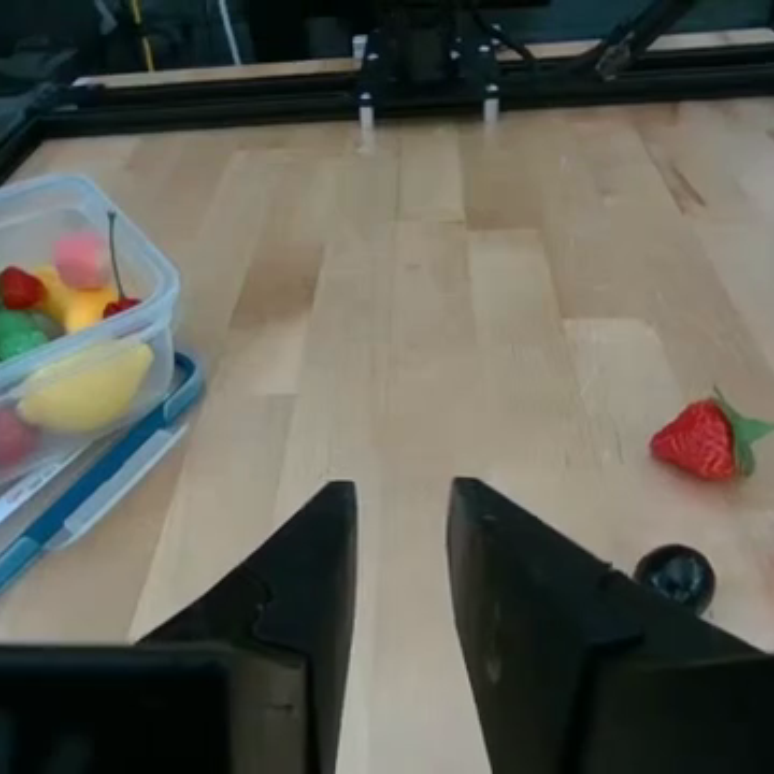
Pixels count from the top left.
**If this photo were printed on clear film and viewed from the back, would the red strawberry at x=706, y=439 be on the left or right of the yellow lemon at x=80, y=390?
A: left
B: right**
A

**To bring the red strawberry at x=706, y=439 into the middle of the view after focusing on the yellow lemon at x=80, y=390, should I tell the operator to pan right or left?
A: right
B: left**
A

